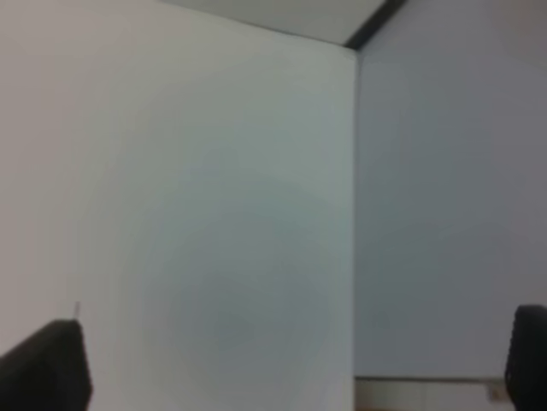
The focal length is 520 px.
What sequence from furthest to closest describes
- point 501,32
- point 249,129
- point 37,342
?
point 249,129 → point 501,32 → point 37,342

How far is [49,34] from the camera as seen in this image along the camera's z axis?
0.544 meters

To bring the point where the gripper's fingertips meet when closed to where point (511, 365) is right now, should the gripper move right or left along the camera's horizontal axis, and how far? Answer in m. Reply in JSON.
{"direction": "right", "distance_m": 0.051}

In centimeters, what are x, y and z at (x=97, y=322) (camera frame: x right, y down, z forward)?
(-16.3, 10.7, 48.3)

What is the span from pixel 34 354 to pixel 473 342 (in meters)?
0.405

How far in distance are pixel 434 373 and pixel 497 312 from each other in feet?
0.306

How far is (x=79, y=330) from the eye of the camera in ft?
0.379

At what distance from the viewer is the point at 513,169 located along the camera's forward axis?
1.364ft

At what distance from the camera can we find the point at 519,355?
114 mm

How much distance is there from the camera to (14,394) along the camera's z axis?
0.091 m

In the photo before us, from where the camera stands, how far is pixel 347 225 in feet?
2.010

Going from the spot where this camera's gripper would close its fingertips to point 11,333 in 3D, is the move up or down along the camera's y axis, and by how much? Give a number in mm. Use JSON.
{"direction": "down", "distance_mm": 80}

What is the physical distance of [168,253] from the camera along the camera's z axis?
1.723ft

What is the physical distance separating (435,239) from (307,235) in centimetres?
15.2

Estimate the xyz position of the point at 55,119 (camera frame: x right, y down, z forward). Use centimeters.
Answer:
(-21.8, -8.6, 52.2)

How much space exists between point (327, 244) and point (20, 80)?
36.2cm

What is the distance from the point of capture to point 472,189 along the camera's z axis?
17.84 inches

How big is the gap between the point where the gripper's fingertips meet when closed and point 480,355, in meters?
0.360

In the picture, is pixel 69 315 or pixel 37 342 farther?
pixel 69 315

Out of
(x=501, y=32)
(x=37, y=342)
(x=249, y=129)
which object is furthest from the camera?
(x=249, y=129)

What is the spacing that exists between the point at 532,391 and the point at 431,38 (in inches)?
18.71

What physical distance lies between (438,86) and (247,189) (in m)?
0.223

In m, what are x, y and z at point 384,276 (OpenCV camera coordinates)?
(0.114, 0.074, 0.549)

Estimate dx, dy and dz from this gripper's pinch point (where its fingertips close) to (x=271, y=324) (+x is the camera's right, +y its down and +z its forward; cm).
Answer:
(-0.7, 9.4, 42.3)

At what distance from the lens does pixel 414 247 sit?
1.682 feet

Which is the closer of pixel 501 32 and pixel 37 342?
pixel 37 342
